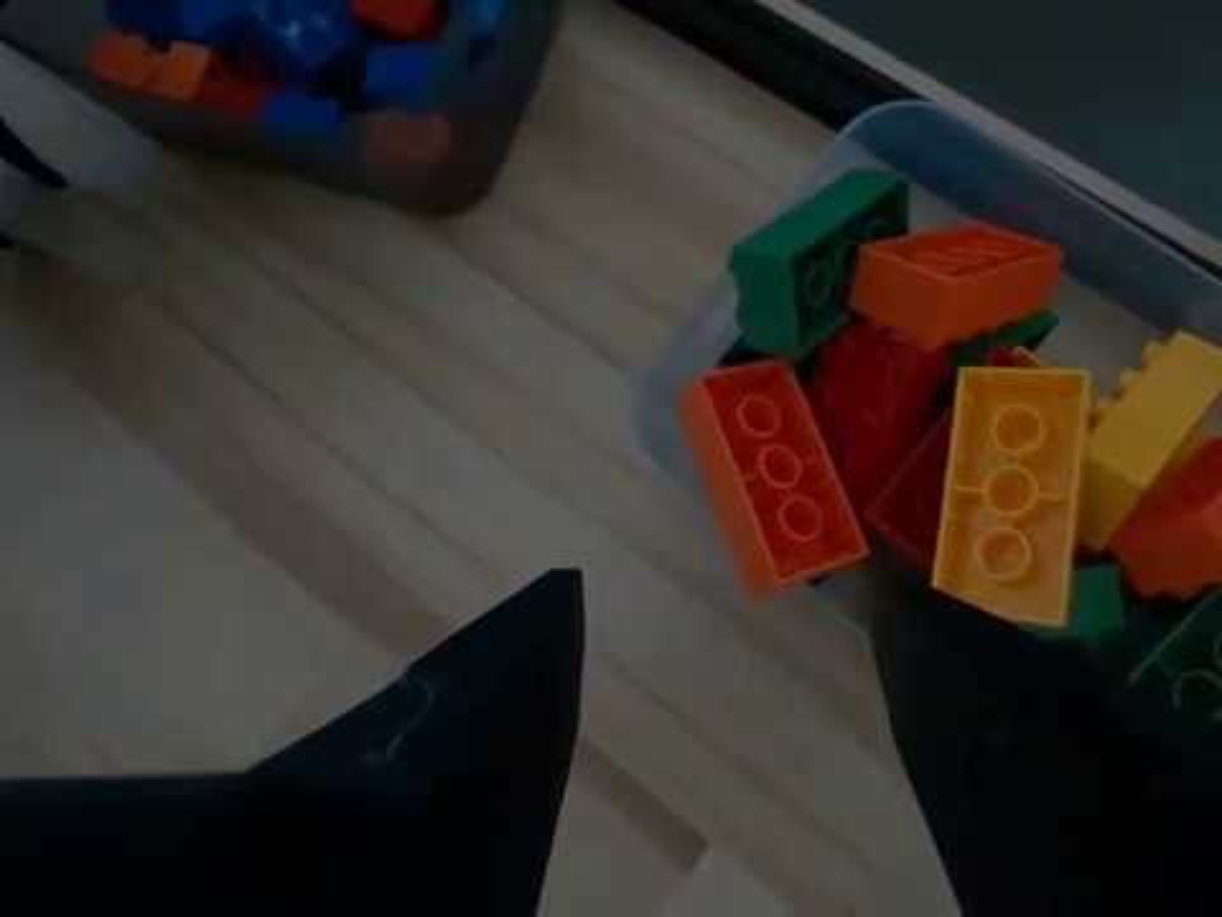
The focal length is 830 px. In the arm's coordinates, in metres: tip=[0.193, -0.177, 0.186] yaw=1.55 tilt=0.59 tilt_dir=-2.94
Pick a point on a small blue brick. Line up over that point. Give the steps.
Small blue brick: pixel (299, 115)
Going straight down, the gripper lands at: (771, 632)
Error right in the picture ≈ -0.175 m
Error up in the picture ≈ 0.196 m
Picture right, in the arm's axes = (cos(yaw), sin(yaw)) = (cos(1.55), sin(1.55)) = (0.021, 1.000)
Picture up, in the arm's axes = (-sin(yaw), cos(yaw)) = (-1.000, 0.021)
Move = error right × picture right + error up × picture up = -0.175 × (0.021, 1.000) + 0.196 × (-1.000, 0.021) = (-0.200, -0.171) m
New position = tip + move = (0.193, -0.177) + (-0.200, -0.171) = (-0.007, -0.348) m
Distance to move = √((-0.200)² + (-0.171)²) = 0.263 m
Lined up before the move (within 0.02 m)? 0.263 ≥ 0.02, so no
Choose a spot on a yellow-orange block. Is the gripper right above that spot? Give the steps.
Yellow-orange block: pixel (1004, 546)
Going straight down, the gripper lands at: (771, 632)
Error right in the picture ≈ 0.062 m
Error up in the picture ≈ 0.020 m
Picture right, in the arm's axes = (cos(yaw), sin(yaw)) = (cos(1.55), sin(1.55)) = (0.021, 1.000)
Picture up, in the arm's axes = (-sin(yaw), cos(yaw)) = (-1.000, 0.021)
Move = error right × picture right + error up × picture up = 0.062 × (0.021, 1.000) + 0.020 × (-1.000, 0.021) = (-0.019, 0.062) m
New position = tip + move = (0.193, -0.177) + (-0.019, 0.062) = (0.174, -0.115) m
Distance to move = √((-0.019)² + 0.062²) = 0.065 m
Lined up (within 0.02 m)? 0.065 ≥ 0.02, so no
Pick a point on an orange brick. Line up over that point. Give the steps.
Orange brick: pixel (953, 281)
Going straight down, the gripper lands at: (771, 632)
Error right in the picture ≈ 0.052 m
Error up in the picture ≈ 0.089 m
Picture right, in the arm's axes = (cos(yaw), sin(yaw)) = (cos(1.55), sin(1.55)) = (0.021, 1.000)
Picture up, in the arm's axes = (-sin(yaw), cos(yaw)) = (-1.000, 0.021)
Move = error right × picture right + error up × picture up = 0.052 × (0.021, 1.000) + 0.089 × (-1.000, 0.021) = (-0.088, 0.054) m
New position = tip + move = (0.193, -0.177) + (-0.088, 0.054) = (0.105, -0.123) m
Distance to move = √((-0.088)² + 0.054²) = 0.103 m
Lined up before the move (within 0.02 m)? 0.103 ≥ 0.02, so no
